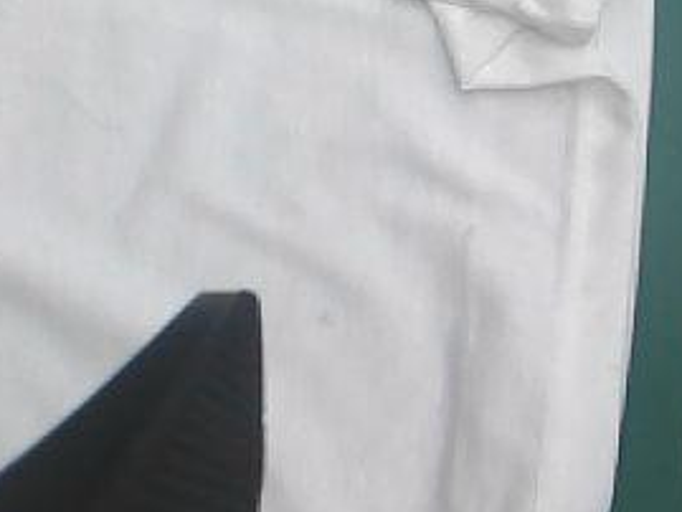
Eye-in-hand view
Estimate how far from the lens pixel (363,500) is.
368mm
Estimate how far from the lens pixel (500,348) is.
363mm
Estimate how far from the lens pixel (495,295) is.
363mm
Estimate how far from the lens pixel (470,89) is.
365mm
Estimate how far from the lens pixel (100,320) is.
372mm
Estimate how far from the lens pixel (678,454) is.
354mm
